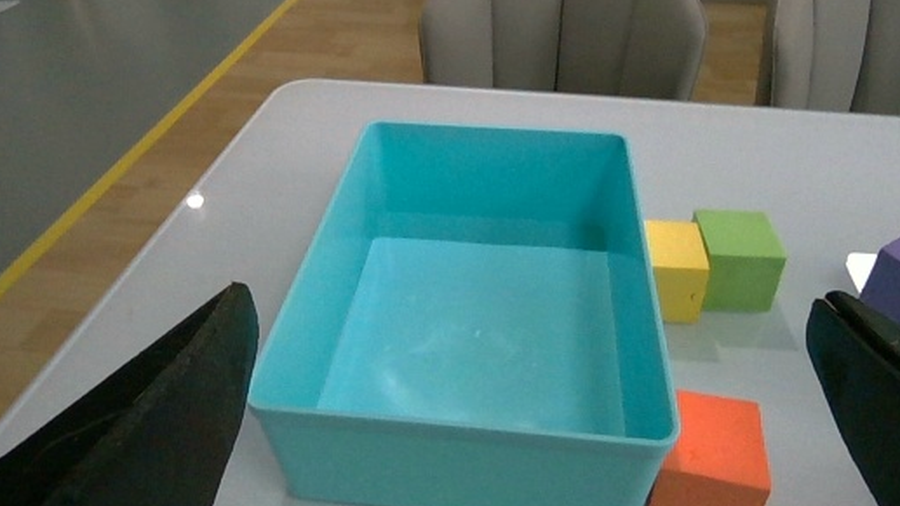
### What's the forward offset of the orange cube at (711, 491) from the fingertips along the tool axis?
~0.170 m

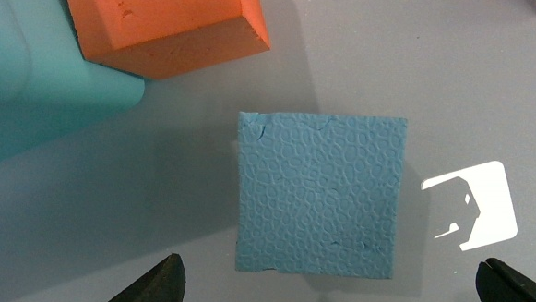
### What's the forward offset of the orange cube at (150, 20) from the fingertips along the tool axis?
~0.066 m

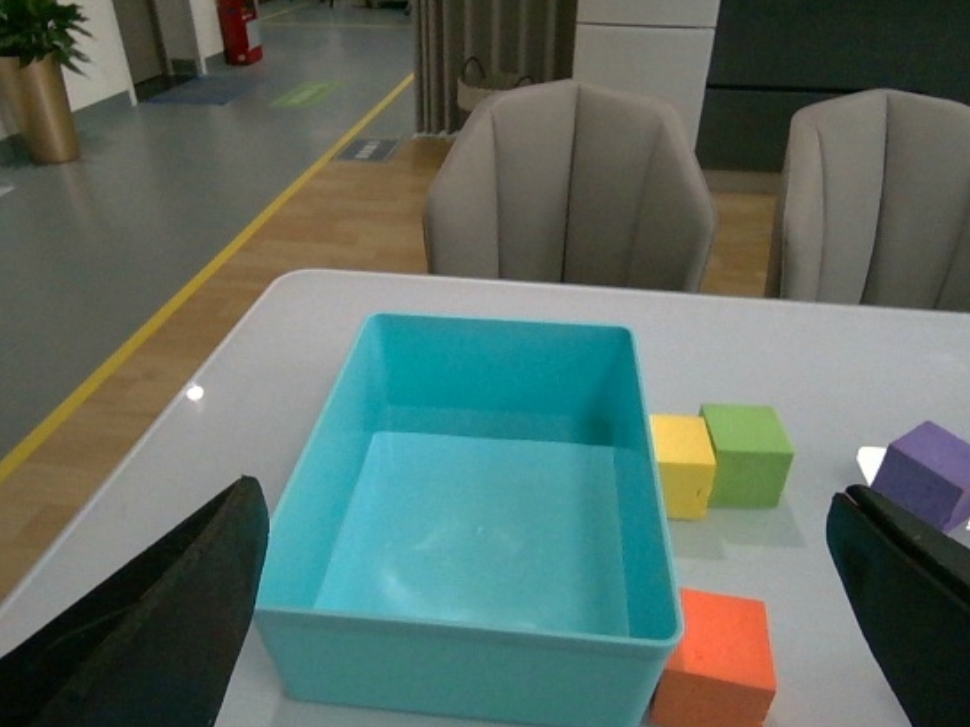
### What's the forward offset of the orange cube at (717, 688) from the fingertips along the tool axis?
~0.169 m

